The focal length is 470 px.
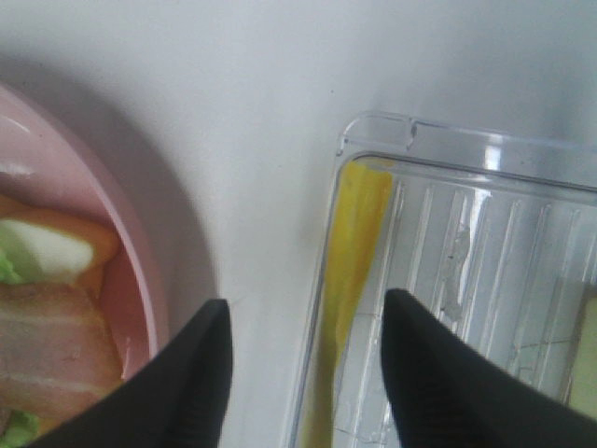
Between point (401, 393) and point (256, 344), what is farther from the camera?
point (256, 344)

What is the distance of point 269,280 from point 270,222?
0.024 metres

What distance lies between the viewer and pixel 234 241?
0.188m

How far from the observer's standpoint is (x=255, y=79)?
179mm

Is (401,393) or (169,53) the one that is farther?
(169,53)

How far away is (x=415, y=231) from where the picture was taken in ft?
0.594

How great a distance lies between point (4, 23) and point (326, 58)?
0.127m

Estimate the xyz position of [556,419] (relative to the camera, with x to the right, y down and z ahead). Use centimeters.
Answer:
(3.5, 2.9, 6.4)

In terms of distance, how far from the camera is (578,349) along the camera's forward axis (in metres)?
0.179

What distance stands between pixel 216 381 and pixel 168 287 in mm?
86

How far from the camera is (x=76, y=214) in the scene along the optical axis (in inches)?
7.09

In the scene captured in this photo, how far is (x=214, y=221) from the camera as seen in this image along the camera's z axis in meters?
0.187

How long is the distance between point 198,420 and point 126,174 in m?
0.116

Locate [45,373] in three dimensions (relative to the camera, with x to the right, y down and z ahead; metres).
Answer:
(-0.085, 0.056, 0.159)

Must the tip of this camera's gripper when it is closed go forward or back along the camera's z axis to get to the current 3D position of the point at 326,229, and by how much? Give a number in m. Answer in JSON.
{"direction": "forward", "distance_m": 0.063}

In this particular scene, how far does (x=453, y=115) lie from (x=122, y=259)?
136mm

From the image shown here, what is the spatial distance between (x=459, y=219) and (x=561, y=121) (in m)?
0.050

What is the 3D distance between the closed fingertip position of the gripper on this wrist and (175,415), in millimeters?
43

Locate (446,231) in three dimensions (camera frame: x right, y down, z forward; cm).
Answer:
(5.7, 1.0, 18.0)

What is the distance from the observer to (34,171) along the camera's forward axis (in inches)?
7.13

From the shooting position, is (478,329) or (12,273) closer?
(12,273)

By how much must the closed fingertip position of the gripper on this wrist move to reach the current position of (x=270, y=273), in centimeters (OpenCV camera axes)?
(-1.2, -0.4, 6.8)

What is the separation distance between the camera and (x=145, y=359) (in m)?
0.086

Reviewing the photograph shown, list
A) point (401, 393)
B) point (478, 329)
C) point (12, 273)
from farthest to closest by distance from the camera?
point (478, 329) > point (12, 273) > point (401, 393)

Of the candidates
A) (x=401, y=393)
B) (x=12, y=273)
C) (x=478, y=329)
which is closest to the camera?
(x=401, y=393)

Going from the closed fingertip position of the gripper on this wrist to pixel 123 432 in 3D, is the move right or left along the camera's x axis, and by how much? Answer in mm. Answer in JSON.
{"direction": "left", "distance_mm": 24}

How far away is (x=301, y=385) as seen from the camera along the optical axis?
0.193m
